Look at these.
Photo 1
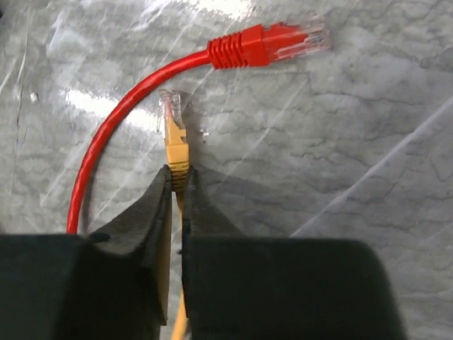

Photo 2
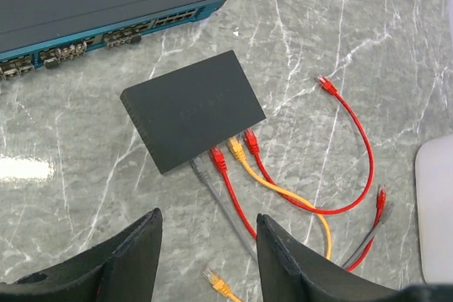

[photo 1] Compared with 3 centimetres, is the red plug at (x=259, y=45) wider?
no
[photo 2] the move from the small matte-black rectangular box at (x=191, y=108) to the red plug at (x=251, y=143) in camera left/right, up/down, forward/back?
7.5 centimetres right / 3.6 centimetres down / 4.9 centimetres forward
